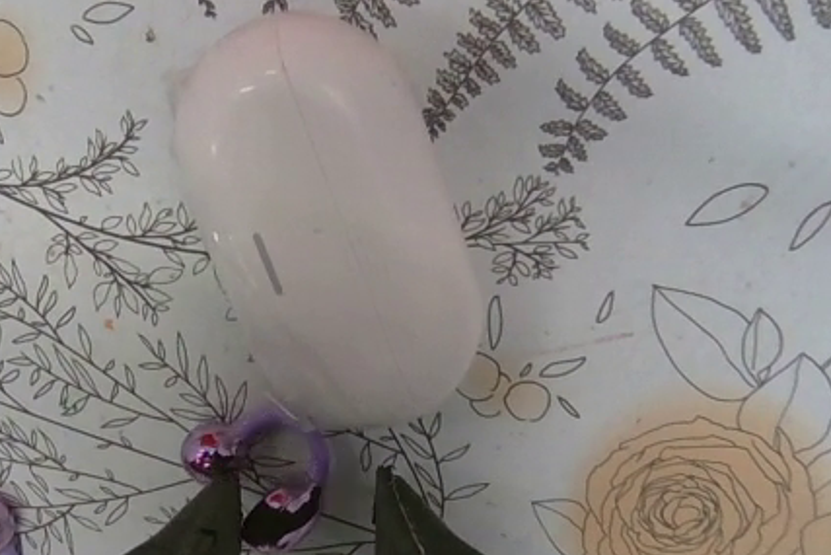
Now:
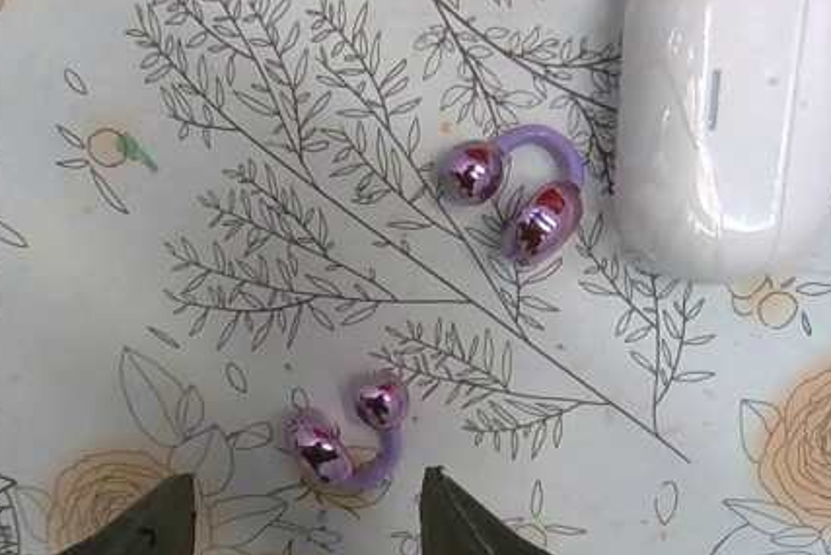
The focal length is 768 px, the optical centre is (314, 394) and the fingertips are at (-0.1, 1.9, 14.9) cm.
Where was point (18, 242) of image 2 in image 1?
out of view
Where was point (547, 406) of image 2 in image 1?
[328, 554]
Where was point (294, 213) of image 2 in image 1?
[21, 439]
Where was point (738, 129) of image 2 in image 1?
[311, 289]
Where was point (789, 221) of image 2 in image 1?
[413, 352]
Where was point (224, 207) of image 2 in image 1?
out of view
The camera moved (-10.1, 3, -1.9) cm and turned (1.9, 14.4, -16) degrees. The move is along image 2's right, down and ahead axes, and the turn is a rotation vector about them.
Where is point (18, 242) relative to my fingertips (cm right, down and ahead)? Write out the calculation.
Same point in image 1: out of view, so can't triangulate
Estimated depth: about 17.1 cm
Right of the camera = (x - centre x) * depth / focal length = (18 - 314) * 17.1 / 768 = -6.6 cm
Down from the camera = (y - centre y) * depth / focal length = (242 - 394) * 17.1 / 768 = -3.4 cm
From the fingertips = (right, down, depth) - fingertips = (-6.6, -3.4, 17.1) - (-0.1, 1.9, 14.9) = (-6.5, -5.3, 2.2) cm
Between the fingers? no
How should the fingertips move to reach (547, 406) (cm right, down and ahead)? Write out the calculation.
Same point in image 1: (328, 554)
Lens distortion: small
Corrected for the turn = (328, 554) rotated by (-1.9, -14.4, 16) degrees = (82, 557)
Parallax in x = 82 - 547 = -465 px
Pixels from centre = 82 - 314 = -232 px
Depth = (focal length * move right - pixels from centre * move ahead) / parallax = (768 * (-10.1) - (-232) * (-1.9)) / (-465) = (-7756.8 - 440.8) / (-465) = -8197.6 / (-465) = 17.6 cm
Right of the camera = (x - centre x) * depth / focal length = (547 - 314) * 17.6 / 768 = 5.3 cm
Down from the camera = (y - centre y) * depth / focal length = (406 - 394) * 17.6 / 768 = 0.3 cm
From the fingertips = (right, down, depth) - fingertips = (5.3, 0.3, 17.6) - (-0.1, 1.9, 14.9) = (5.4, -1.6, 2.7) cm
Between the fingers? no
